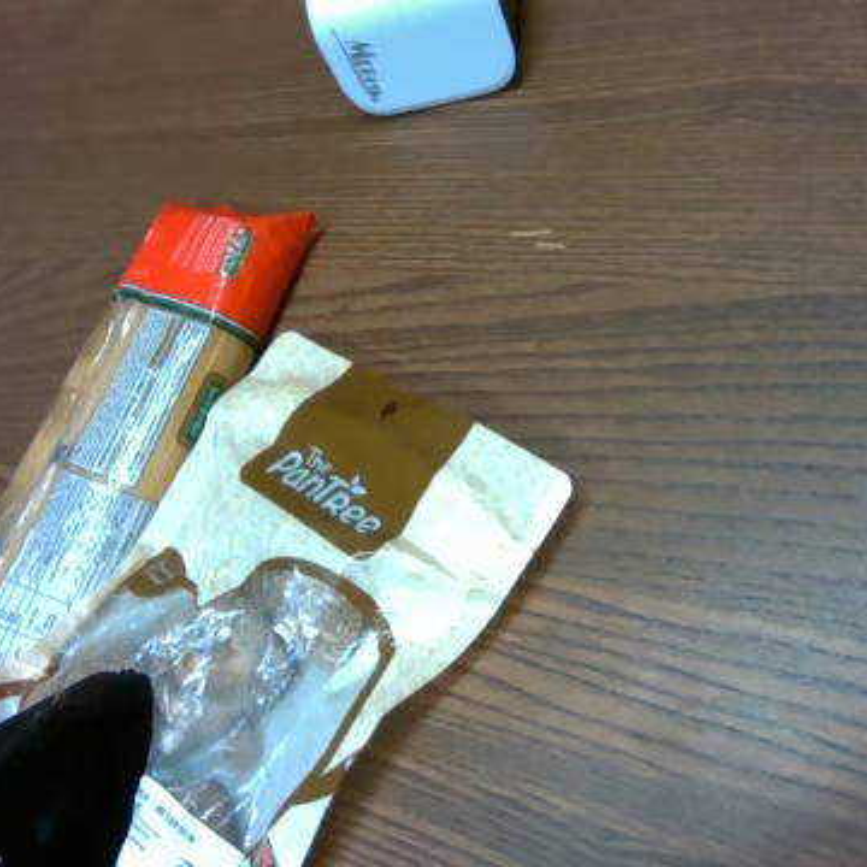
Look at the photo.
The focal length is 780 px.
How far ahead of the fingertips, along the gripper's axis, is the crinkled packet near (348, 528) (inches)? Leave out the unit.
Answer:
7
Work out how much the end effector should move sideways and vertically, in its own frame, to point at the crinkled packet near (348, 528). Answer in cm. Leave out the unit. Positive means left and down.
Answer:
6, 8
